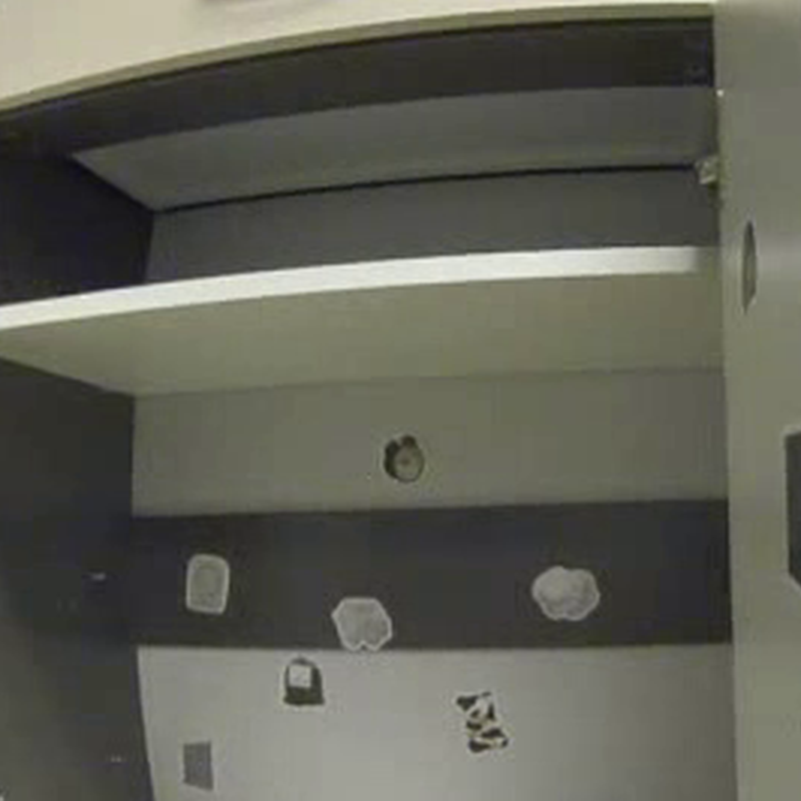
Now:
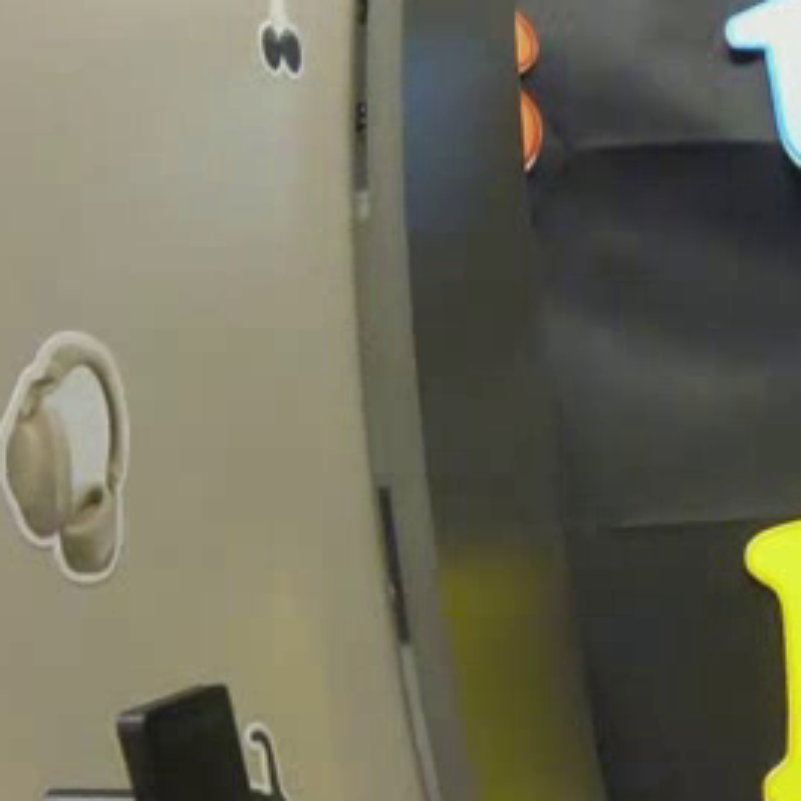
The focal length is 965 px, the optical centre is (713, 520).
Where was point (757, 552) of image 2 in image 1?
out of view
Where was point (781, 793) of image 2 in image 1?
out of view
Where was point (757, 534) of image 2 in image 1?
out of view
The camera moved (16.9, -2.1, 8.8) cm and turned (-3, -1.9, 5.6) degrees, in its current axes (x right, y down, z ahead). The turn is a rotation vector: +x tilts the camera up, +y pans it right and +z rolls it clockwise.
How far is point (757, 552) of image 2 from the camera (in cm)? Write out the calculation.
In image 1: out of view, so can't triangulate
Estimated depth: about 93.0 cm
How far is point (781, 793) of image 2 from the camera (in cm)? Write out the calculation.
In image 1: out of view, so can't triangulate
Estimated depth: about 93.6 cm
